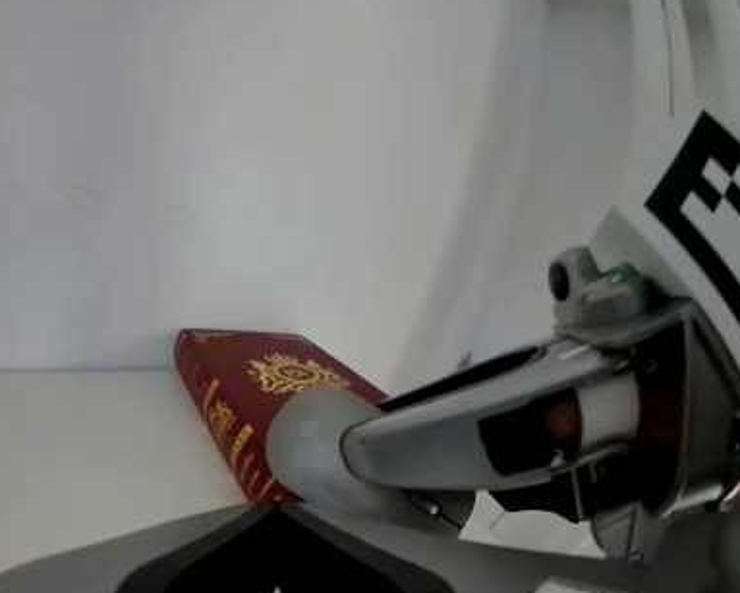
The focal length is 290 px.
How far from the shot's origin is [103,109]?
6.51 inches

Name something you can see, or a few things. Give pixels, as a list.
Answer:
- mouse [308,441]

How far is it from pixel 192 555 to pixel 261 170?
329mm

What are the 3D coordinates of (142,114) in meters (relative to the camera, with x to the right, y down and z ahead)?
(-0.180, -0.174, 0.192)

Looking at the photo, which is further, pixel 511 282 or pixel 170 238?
pixel 511 282

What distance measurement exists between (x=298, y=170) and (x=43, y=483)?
37.7 cm

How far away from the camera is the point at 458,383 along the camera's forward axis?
15.7 centimetres

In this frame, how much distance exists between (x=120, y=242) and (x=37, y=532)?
0.790ft

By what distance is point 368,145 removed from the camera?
39.5cm

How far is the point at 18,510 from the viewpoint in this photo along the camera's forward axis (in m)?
0.054

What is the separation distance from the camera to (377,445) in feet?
0.325

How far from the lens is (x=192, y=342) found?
24.5 centimetres

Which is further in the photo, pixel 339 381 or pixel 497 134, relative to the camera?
pixel 497 134

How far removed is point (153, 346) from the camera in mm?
243

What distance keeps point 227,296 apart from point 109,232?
14.1 cm

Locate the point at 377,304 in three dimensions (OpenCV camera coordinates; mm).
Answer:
(13, 13, 511)

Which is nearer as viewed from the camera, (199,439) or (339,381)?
(199,439)

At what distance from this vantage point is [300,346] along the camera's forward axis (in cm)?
34.5
